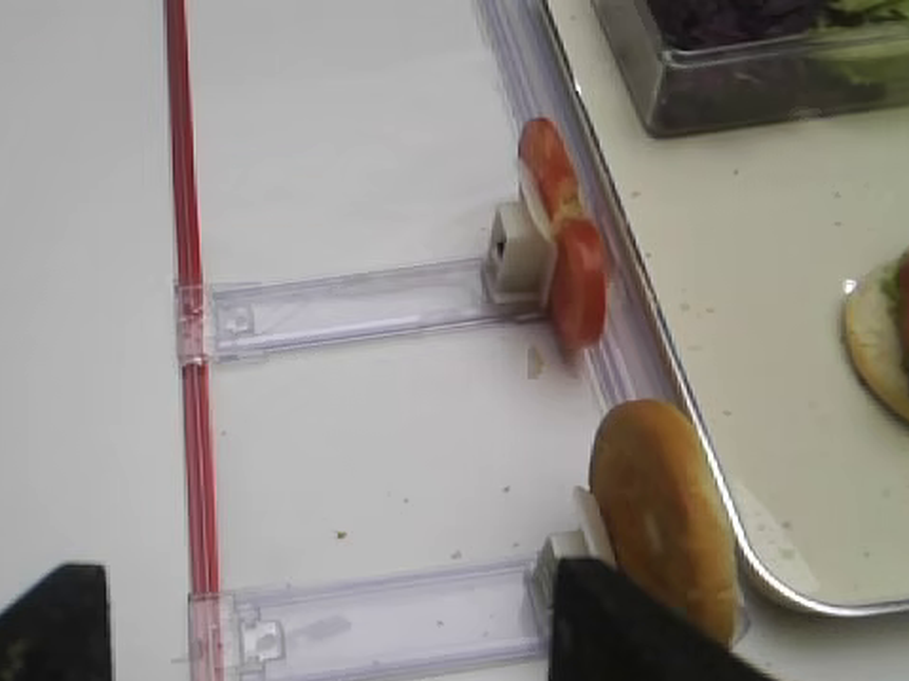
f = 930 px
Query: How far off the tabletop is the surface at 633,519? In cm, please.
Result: Its height is 6.3 centimeters.
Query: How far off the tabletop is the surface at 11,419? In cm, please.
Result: It's 0.0 centimeters up.
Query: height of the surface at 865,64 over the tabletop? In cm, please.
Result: It's 2.6 centimeters up.
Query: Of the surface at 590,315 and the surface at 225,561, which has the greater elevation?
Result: It's the surface at 590,315.
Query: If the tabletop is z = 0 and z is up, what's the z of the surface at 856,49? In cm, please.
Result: It's 3.5 centimeters up.
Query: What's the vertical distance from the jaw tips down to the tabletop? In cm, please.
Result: The drop is 20.4 centimeters.
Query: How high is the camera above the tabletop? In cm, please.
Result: It's 32.3 centimeters up.
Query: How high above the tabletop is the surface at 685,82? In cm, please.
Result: It's 3.0 centimeters up.
